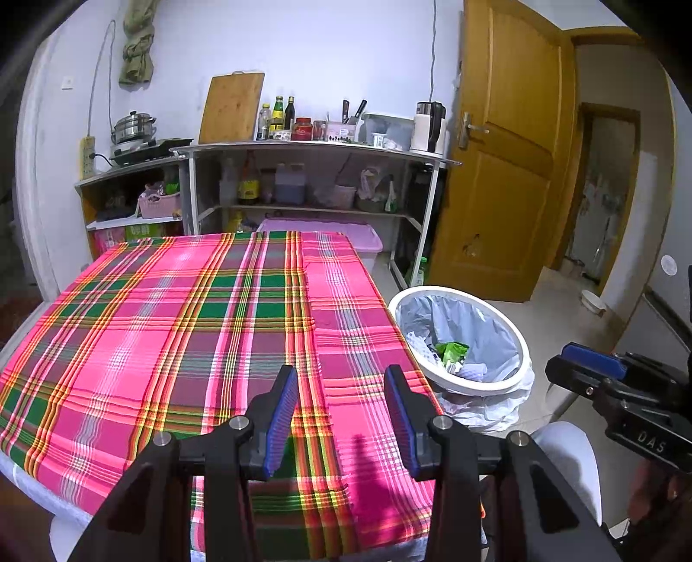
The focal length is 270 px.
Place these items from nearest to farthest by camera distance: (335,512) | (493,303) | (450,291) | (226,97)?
(335,512)
(450,291)
(226,97)
(493,303)

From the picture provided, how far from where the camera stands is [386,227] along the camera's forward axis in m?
1.520

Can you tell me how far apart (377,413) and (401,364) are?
6.8 centimetres

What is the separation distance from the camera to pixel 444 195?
1.118 metres

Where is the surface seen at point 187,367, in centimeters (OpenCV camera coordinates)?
(-15.6, 6.6, 22.8)

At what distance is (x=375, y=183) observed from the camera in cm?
120.1

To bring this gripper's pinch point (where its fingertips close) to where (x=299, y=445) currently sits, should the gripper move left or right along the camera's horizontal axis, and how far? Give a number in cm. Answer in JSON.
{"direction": "left", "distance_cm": 3.3}

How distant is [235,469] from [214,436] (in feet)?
0.055

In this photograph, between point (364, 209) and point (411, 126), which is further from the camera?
point (364, 209)

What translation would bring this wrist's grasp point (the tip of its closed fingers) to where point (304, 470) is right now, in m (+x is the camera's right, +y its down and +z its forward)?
(-0.027, 0.086, 0.032)

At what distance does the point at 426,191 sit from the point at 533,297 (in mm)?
1147

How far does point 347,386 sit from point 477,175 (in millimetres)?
1247

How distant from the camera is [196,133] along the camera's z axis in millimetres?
1105

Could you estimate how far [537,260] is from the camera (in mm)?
1330

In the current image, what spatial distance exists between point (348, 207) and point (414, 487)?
4.247ft

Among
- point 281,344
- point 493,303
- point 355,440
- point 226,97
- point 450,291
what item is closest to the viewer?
point 355,440

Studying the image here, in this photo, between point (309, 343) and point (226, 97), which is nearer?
point (309, 343)

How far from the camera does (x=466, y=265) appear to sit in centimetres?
131.6

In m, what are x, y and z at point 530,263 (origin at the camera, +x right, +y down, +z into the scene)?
(1.162, -0.241, 1.337)

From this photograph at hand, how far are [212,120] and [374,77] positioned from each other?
2.950 ft

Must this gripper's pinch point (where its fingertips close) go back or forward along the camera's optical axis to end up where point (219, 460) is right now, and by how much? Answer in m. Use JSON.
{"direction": "back", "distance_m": 0.073}

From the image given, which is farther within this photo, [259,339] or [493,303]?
[493,303]

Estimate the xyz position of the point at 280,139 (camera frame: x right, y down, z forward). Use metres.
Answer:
(-0.297, -0.776, 1.071)

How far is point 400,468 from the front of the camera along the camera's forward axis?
0.556ft

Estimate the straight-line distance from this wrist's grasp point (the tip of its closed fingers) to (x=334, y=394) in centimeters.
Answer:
10.8

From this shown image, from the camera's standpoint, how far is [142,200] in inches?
33.92

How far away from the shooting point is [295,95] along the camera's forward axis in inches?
42.30
